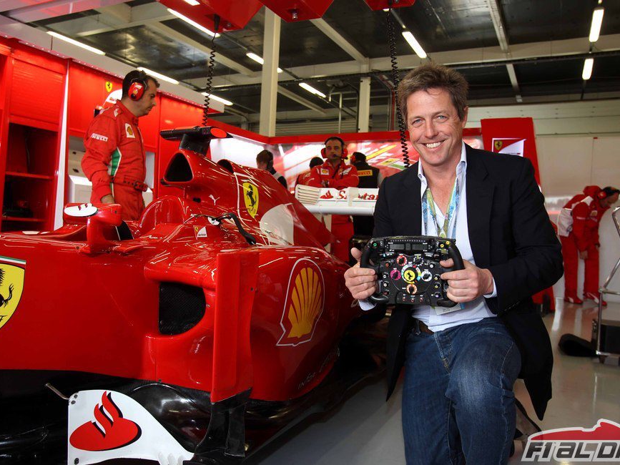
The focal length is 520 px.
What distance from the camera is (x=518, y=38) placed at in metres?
11.9

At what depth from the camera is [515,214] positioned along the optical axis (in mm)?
1559

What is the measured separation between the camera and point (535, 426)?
6.96ft

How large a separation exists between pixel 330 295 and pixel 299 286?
367 mm

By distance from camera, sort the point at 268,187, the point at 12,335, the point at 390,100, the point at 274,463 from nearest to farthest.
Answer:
the point at 12,335 < the point at 274,463 < the point at 268,187 < the point at 390,100

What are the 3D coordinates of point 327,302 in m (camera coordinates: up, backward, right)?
(-0.31, -2.31, 0.08)

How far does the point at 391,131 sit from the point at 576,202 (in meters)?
3.34

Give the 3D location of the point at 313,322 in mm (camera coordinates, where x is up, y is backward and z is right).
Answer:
(-373, -2151, 15)

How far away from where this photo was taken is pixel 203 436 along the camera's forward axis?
1.53 metres

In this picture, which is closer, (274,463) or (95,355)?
(95,355)

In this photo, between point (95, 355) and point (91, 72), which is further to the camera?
point (91, 72)

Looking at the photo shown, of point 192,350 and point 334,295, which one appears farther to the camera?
point 334,295

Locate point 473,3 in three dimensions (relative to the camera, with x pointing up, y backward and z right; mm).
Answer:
(4398, -10000, 3138)

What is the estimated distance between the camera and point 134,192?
3337 millimetres

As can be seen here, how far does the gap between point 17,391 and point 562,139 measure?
32.2 ft

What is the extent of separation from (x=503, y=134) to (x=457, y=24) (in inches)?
243

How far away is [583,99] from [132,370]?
17.3 m

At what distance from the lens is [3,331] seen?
4.54 ft

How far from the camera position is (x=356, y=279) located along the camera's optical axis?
1.46 metres

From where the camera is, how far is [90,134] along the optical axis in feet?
10.3

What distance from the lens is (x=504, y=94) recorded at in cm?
1587

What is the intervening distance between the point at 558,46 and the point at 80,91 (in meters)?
10.5

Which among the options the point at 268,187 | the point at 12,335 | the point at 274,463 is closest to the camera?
the point at 12,335
